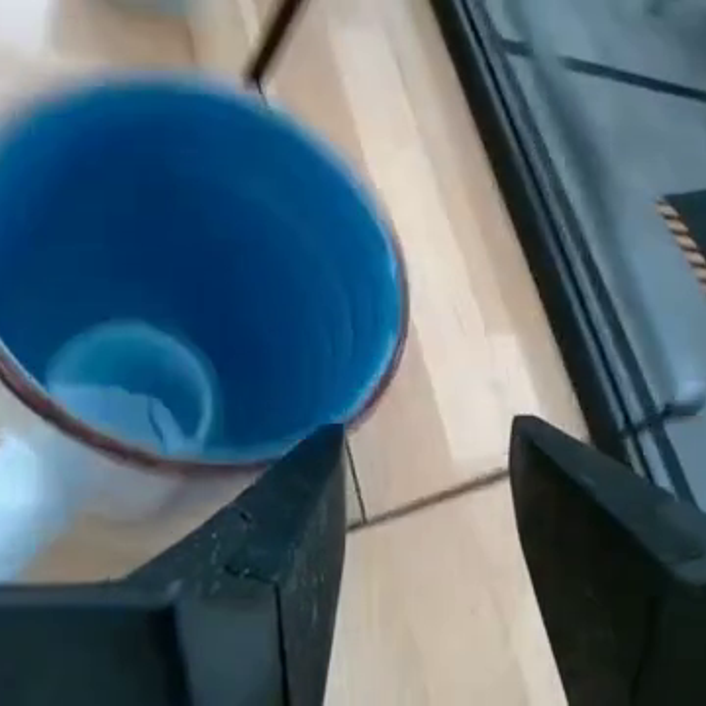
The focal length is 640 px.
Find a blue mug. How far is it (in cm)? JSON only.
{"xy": [171, 265], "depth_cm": 16.9}
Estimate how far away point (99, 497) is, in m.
0.113
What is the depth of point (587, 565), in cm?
7.5
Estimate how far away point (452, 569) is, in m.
0.285
